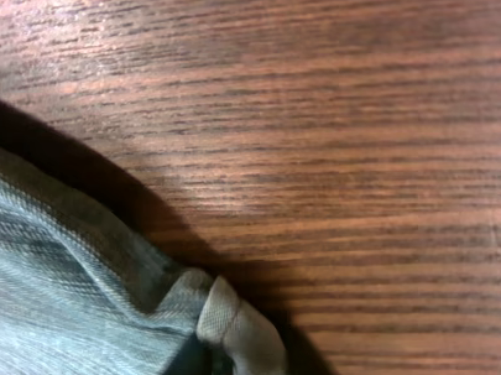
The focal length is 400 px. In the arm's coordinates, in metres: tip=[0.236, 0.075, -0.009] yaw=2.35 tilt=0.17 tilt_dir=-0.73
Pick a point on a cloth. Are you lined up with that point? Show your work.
Cloth: at (35, 316)
Going straight down, the gripper lands at: (255, 342)
Offset right in the picture ~ -0.059 m
Offset up in the picture ~ -0.001 m
Picture right, in the arm's axes = (cos(yaw), sin(yaw)) = (cos(2.35), sin(2.35)) = (-0.703, 0.711)
Picture up, in the arm's axes = (-sin(yaw), cos(yaw)) = (-0.711, -0.703)
Move = offset right * picture right + offset up * picture up = -0.059 * (-0.703, 0.711) + (-0.001) * (-0.711, -0.703) = (0.042, -0.041) m
Goal = tip + move = (0.236, 0.075) + (0.042, -0.041) = (0.278, 0.034) m
Length of the move = sqrt(0.042**2 + (-0.041)**2) = 0.059 m
Lined up (within 0.02 m)? 0.059 >= 0.02, so no
